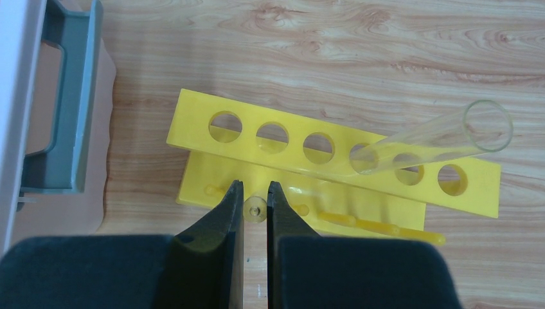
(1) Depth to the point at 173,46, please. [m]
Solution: 0.284 m
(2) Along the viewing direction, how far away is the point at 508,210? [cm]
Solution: 28.4 cm
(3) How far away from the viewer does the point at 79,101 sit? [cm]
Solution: 14.7 cm
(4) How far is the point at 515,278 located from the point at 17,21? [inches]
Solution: 16.9 in
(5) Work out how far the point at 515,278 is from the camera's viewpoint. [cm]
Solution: 27.2 cm
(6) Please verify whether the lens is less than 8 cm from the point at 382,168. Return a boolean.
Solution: False
